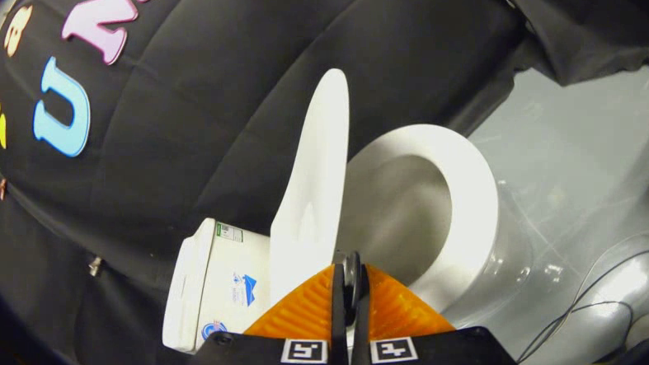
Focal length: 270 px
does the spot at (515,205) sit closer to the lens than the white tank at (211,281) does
No.

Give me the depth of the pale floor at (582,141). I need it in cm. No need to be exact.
44 cm, roughly.

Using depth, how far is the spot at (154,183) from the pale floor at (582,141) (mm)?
My estimate is 1219 mm.

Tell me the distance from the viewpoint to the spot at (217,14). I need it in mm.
The depth is 493 mm.

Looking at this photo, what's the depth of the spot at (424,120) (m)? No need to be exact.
That's 0.77 m.

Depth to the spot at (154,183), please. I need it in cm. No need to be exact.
The spot at (154,183) sits about 73 cm away.

